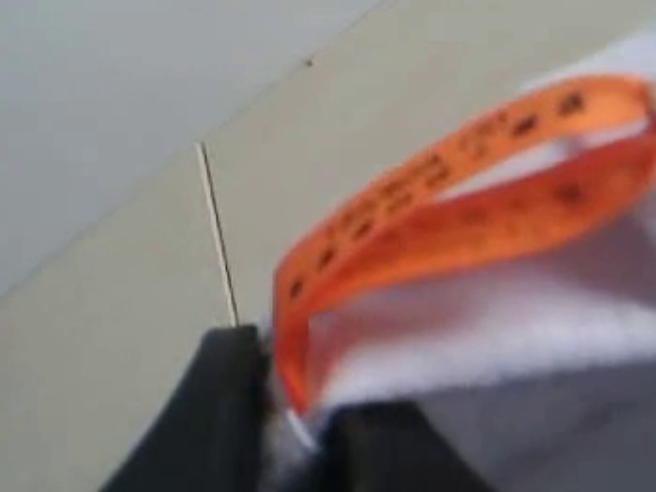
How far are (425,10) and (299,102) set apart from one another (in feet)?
0.41

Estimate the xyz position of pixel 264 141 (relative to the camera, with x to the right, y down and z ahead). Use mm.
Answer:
(-51, -84, 737)

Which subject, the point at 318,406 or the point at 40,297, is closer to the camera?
the point at 318,406

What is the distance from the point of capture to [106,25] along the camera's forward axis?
2.159 ft

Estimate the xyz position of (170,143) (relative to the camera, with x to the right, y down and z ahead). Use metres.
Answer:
(-0.136, -0.088, 0.785)

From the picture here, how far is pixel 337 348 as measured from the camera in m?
0.11

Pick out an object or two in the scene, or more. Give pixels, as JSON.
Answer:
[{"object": "looped orange neck tag", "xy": [465, 203]}]

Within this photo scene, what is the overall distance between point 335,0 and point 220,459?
645 millimetres

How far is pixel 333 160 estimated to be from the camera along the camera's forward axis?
0.68 meters

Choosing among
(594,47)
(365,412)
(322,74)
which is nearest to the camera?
(365,412)

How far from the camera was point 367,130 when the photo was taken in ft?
2.20

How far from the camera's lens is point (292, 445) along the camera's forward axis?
0.10 m

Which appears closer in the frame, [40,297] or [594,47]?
[594,47]

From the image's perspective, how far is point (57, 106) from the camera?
0.71 metres

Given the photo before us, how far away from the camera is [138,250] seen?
2.621ft

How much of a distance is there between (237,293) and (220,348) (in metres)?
0.60

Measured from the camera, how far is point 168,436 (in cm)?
9.1
